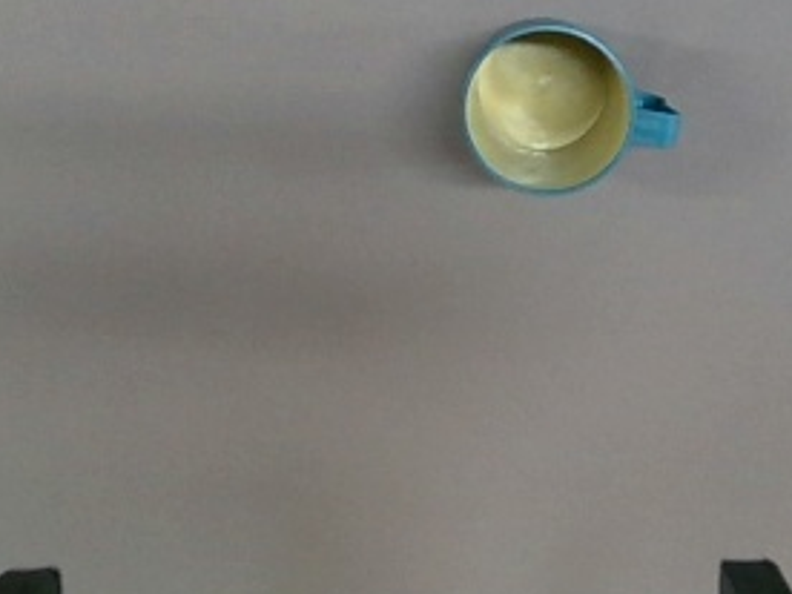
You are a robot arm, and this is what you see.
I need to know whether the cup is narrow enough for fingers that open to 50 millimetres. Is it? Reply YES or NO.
NO.
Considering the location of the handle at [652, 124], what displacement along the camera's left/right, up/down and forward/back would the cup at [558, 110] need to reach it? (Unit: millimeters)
49 right, 9 down and 22 back
